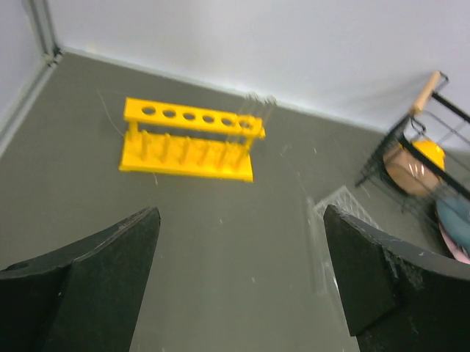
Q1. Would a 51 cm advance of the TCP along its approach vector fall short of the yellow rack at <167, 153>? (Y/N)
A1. N

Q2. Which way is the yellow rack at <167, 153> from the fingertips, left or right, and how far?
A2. left by 12.2 cm

